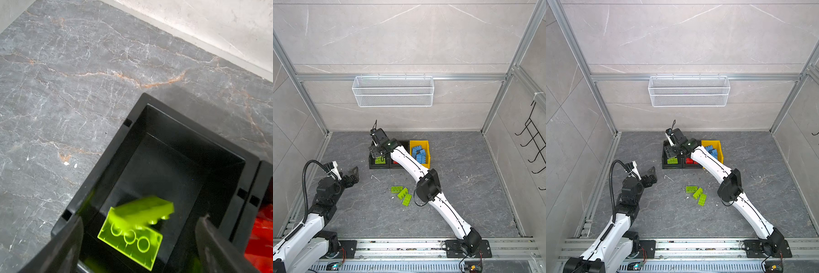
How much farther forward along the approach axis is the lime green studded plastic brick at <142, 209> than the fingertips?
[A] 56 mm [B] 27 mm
[A]

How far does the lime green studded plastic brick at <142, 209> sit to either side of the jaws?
Right by 3 mm.

